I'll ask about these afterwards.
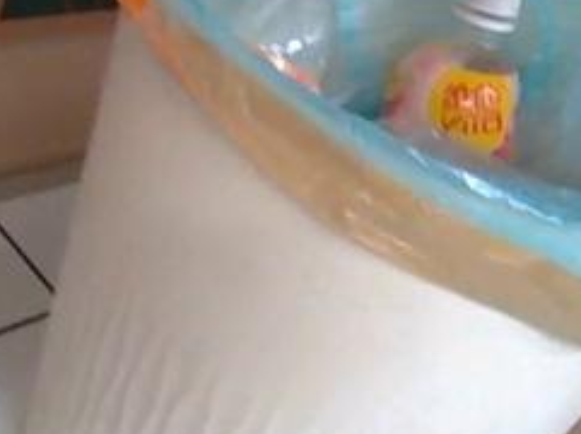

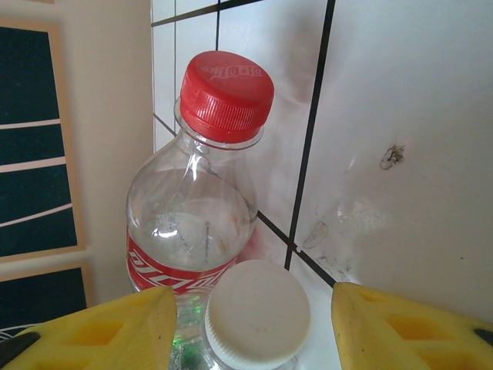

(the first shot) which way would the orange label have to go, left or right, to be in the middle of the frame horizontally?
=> left
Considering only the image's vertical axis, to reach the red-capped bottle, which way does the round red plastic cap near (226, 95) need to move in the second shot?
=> down
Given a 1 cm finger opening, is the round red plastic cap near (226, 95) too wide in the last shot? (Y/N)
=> Y
